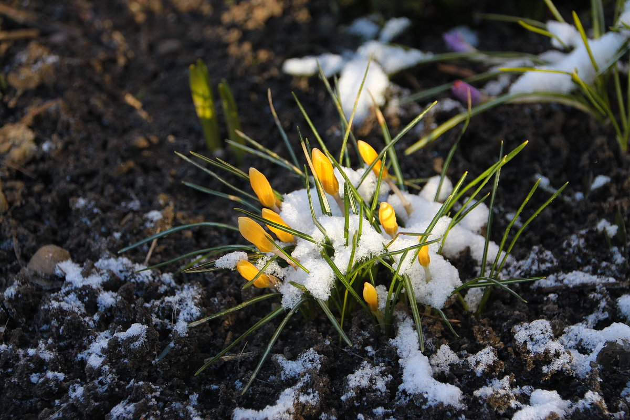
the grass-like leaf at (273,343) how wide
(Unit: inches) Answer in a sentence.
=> The true width of the grass-like leaf at (273,343) is 0.1 inches.
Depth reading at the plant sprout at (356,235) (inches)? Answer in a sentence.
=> The estimated depth of the plant sprout at (356,235) from the camera is 14.7 inches.
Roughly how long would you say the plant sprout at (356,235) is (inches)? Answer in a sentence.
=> The longest measurement of the plant sprout at (356,235) is around 8.8 inches.
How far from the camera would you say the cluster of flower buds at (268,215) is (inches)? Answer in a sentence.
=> The depth of the cluster of flower buds at (268,215) is 14.7 inches.
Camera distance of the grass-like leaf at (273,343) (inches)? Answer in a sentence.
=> The image puts the grass-like leaf at (273,343) at a depth of 14.5 inches.
